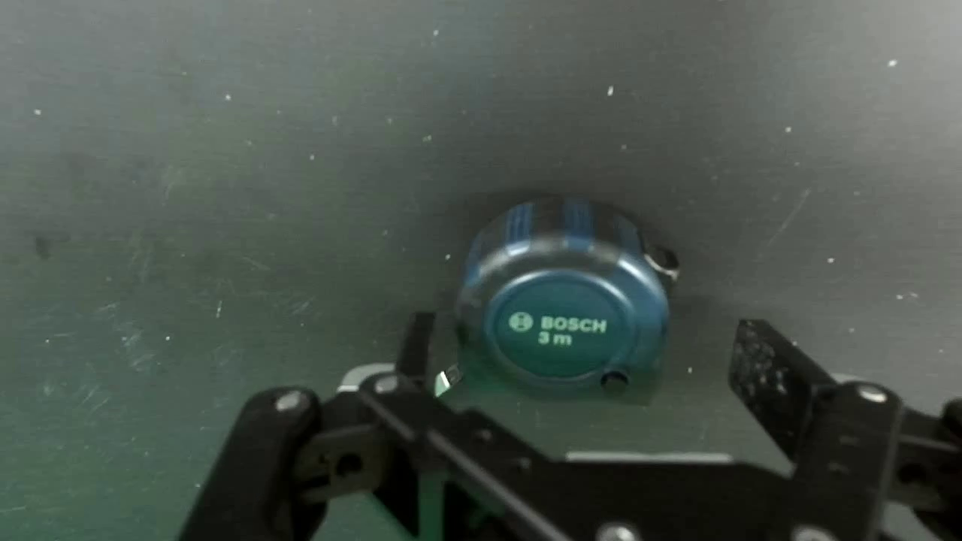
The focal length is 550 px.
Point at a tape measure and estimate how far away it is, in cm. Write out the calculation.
Location: (562, 297)
Opposite edges: (463, 280), (668, 306)
Size in pixels = √((668 − 463)² + (306 − 280)²) = 207 px
Physical size ≈ 5.6 cm
Depth = focal length × physical size ÷ size in pixels = 550 × 5.6 ÷ 207 = 14.9 cm
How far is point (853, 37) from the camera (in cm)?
14.1
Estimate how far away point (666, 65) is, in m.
0.149
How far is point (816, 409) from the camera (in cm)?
12.3
